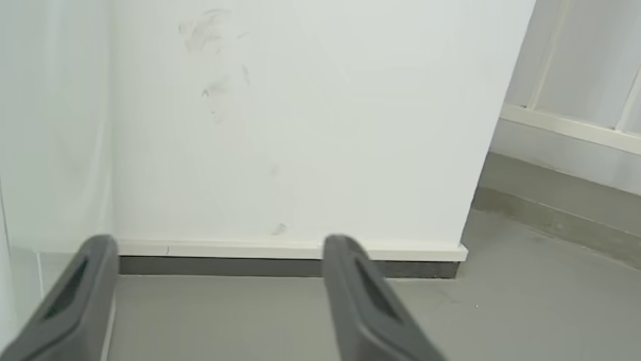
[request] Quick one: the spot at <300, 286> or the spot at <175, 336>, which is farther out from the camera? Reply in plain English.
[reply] Between the spot at <175, 336> and the spot at <300, 286>, the object deeper in the scene is the spot at <300, 286>.
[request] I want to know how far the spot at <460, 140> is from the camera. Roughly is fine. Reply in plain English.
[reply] The spot at <460, 140> appears at a camera distance of 1026 mm.
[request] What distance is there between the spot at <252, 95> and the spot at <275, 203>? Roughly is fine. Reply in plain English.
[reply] Straight-line distance, the spot at <252, 95> to the spot at <275, 203>: 209 mm.
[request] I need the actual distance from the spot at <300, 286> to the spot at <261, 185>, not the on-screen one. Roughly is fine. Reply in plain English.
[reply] The actual distance between the spot at <300, 286> and the spot at <261, 185> is close to 222 mm.
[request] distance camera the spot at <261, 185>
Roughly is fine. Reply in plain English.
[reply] The spot at <261, 185> appears at a camera distance of 964 mm.
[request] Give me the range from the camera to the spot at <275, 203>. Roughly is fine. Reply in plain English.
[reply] The spot at <275, 203> appears at a camera distance of 984 mm.
